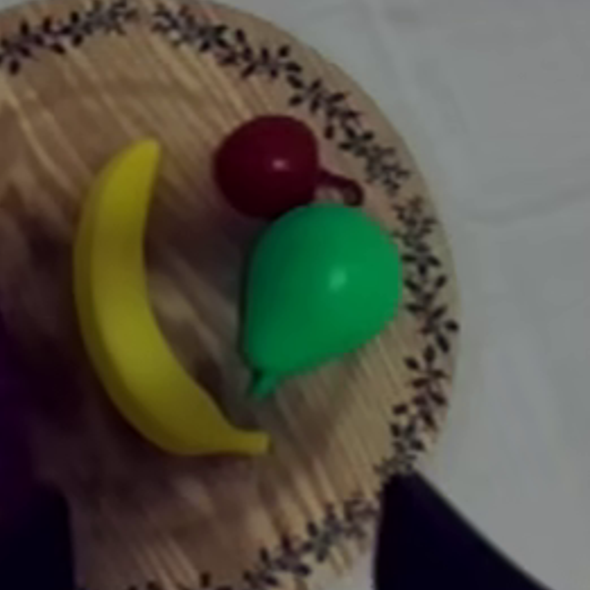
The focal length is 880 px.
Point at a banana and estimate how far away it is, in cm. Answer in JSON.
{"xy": [163, 403], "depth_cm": 35.9}
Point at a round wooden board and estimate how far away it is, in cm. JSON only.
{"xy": [215, 536], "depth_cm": 38.1}
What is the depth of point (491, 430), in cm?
42.7
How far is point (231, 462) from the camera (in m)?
0.39
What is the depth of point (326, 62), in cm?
41.6
